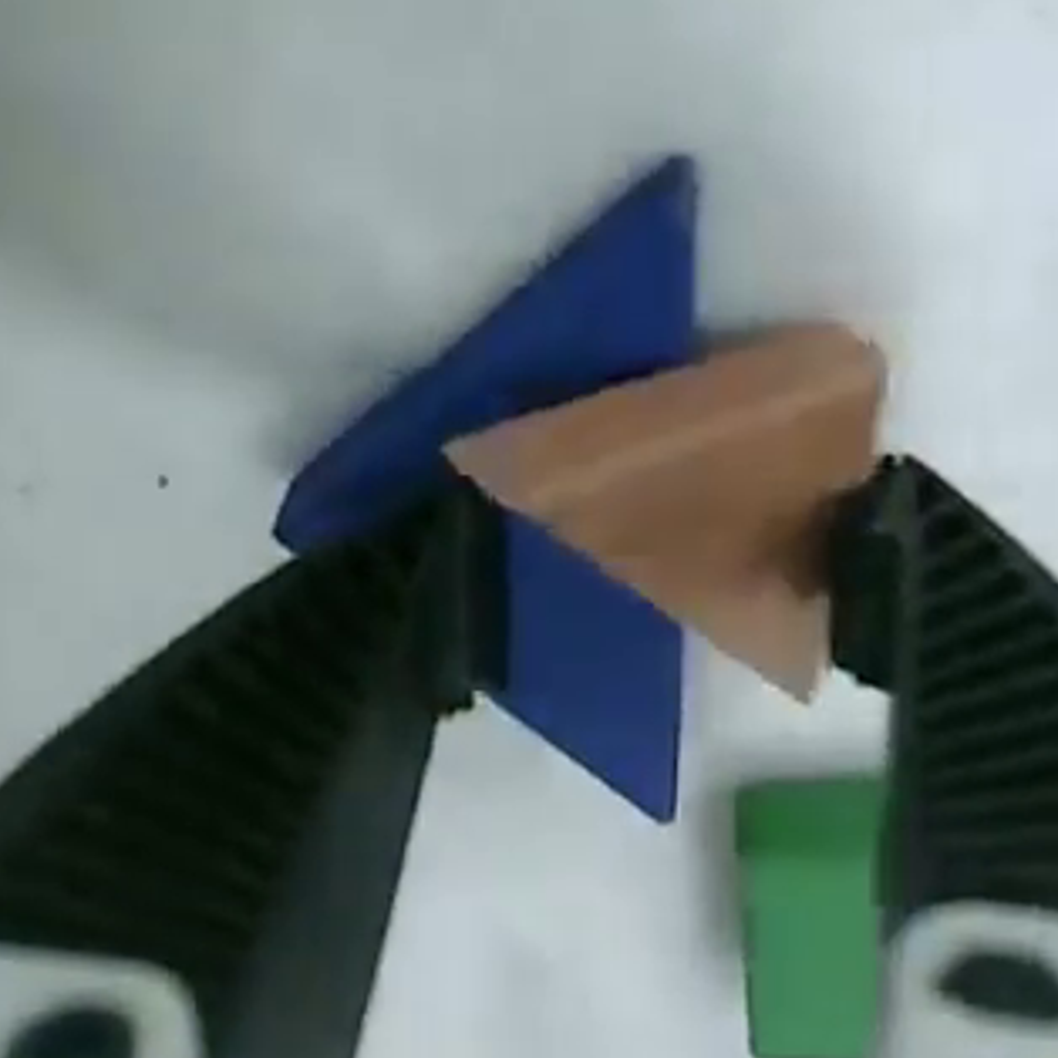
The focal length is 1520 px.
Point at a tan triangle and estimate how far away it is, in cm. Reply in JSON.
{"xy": [719, 466], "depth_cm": 11.0}
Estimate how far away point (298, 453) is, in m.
0.12
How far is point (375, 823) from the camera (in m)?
0.10
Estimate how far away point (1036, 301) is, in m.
0.10
